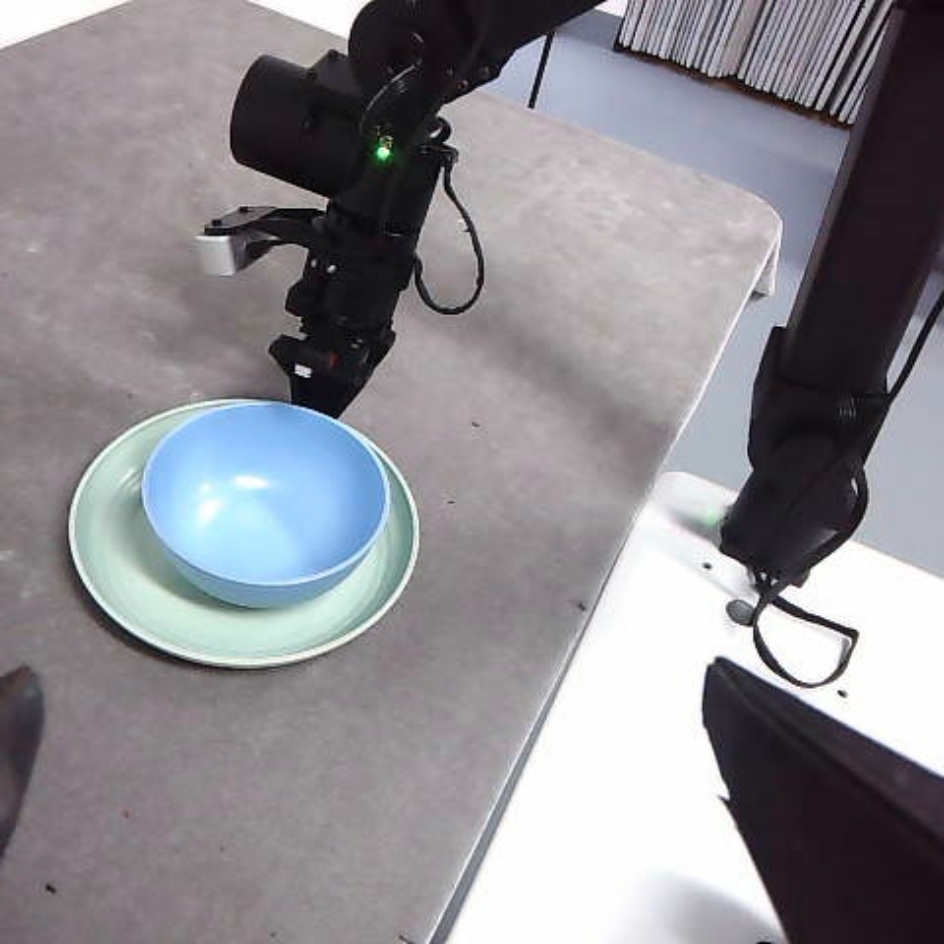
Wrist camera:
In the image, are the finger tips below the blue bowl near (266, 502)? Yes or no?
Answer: Yes.
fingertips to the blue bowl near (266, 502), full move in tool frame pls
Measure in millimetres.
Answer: Left 70 millimeters, down 141 millimeters, forward 409 millimeters.
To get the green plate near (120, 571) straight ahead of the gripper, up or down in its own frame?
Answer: Down.
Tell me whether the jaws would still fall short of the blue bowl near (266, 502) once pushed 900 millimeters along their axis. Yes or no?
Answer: No.
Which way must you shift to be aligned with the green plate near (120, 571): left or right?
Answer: Left.
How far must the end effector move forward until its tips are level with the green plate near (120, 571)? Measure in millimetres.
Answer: 343 millimeters.
